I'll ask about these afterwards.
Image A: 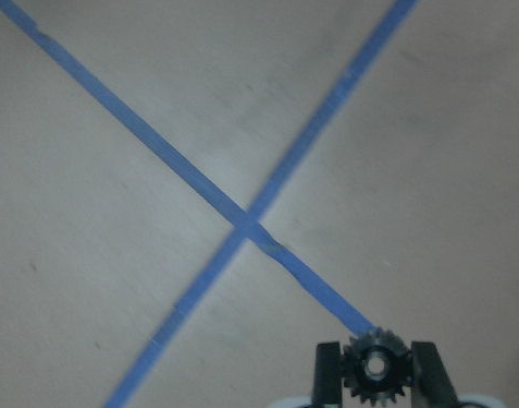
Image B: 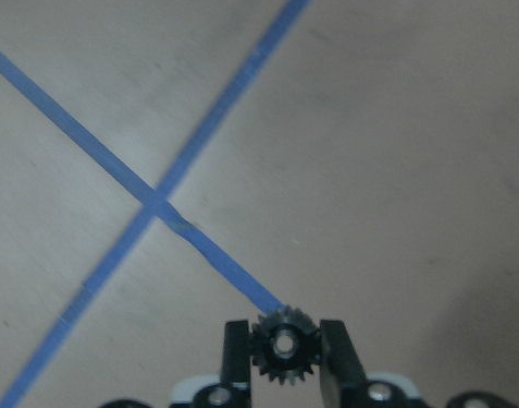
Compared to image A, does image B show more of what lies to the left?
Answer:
No.
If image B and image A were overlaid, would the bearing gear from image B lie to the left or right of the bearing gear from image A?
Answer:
Left.
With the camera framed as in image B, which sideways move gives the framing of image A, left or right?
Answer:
Left.
